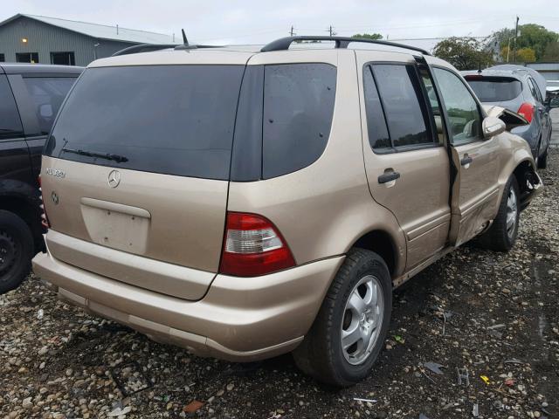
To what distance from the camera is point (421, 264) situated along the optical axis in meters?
3.54

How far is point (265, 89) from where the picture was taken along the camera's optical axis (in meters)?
2.38

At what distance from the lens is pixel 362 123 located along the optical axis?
9.08 ft

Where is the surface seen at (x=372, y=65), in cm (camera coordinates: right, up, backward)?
(54, 83, -301)

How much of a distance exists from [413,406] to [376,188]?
1.19 meters

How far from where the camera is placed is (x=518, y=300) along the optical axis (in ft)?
13.4

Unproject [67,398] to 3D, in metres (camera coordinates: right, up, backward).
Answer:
(-1.17, -1.05, -2.86)

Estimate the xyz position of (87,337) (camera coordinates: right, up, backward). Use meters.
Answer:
(-1.30, -0.87, -3.51)

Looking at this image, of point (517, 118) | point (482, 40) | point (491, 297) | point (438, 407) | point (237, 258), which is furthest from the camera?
point (482, 40)

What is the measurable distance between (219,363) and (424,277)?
7.08 feet

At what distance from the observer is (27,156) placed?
4.31 meters

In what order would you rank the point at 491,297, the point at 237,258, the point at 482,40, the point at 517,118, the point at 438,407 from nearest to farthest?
the point at 237,258
the point at 438,407
the point at 491,297
the point at 517,118
the point at 482,40

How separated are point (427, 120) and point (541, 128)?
234 inches

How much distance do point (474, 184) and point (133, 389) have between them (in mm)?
2842

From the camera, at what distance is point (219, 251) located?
2283 millimetres

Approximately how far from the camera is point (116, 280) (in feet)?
8.58

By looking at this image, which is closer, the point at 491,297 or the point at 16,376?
the point at 16,376

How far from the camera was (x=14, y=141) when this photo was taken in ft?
14.0

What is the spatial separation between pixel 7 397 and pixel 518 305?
3.55 metres

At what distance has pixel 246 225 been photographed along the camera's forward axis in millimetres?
2236

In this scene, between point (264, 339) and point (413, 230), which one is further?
point (413, 230)

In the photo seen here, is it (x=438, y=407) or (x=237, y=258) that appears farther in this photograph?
(x=438, y=407)

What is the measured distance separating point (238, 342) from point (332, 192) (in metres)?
0.83
